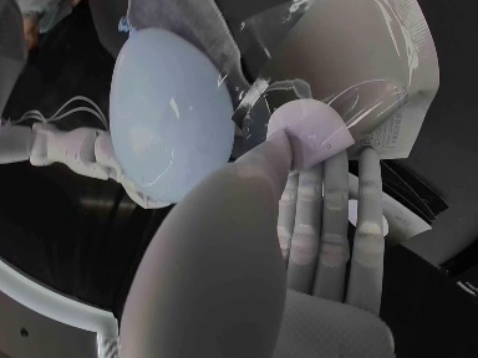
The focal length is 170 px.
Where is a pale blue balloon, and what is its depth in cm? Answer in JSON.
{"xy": [171, 110], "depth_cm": 15.4}
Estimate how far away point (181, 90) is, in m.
0.155
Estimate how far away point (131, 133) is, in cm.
15.3
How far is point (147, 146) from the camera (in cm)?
16.1
